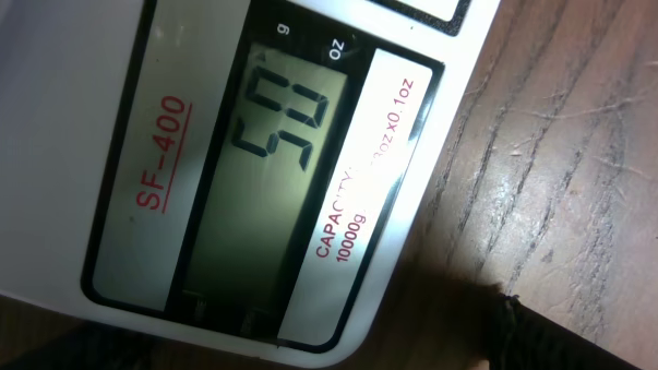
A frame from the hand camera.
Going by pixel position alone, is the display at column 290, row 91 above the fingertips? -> yes
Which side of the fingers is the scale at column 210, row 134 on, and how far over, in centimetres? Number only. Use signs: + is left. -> +2.1
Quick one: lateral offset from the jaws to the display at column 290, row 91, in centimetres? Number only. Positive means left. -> +0.5
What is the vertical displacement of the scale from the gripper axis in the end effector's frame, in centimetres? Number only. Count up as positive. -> +5.2
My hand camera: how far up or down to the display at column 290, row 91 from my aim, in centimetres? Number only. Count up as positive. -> +6.0
